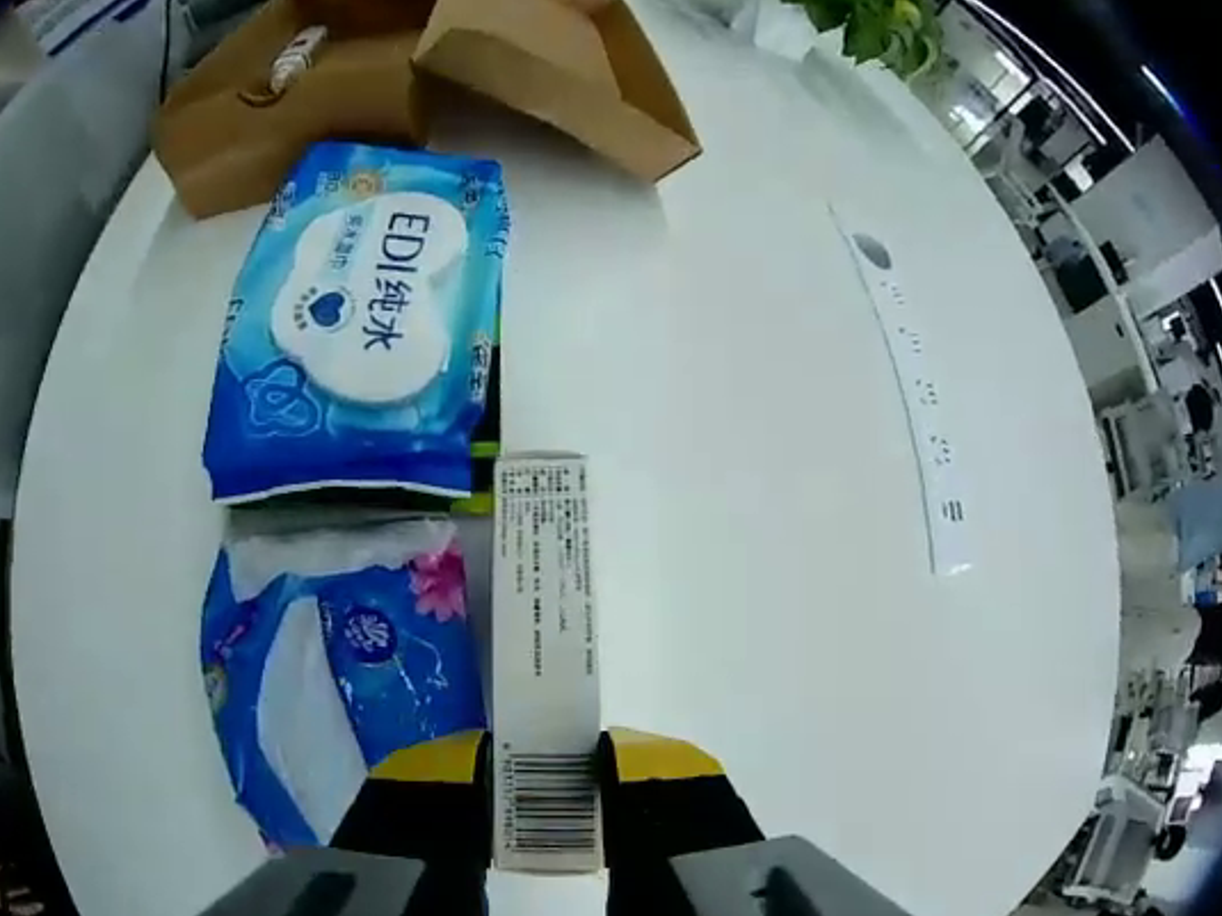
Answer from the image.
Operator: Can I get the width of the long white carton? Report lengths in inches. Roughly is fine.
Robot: 1
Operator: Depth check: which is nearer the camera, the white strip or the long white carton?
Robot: long white carton
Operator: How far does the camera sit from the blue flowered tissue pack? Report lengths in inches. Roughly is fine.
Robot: 5
